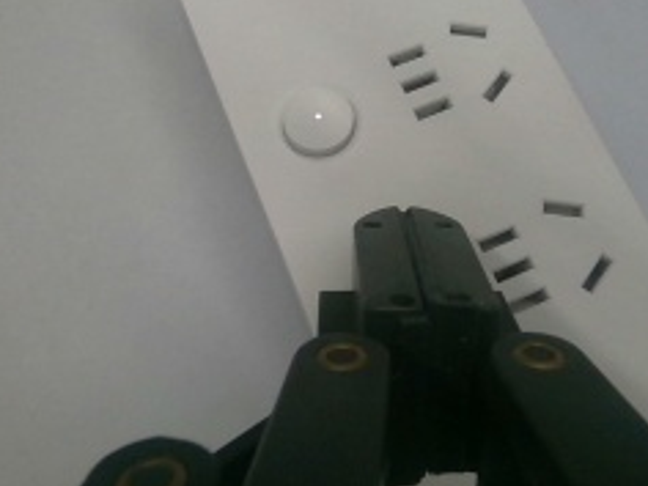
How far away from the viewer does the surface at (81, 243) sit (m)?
0.145
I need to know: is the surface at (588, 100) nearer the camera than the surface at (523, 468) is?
no
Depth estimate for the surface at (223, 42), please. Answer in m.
0.121
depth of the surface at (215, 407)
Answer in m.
0.136
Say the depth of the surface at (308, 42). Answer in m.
0.120
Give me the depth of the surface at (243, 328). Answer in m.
0.140
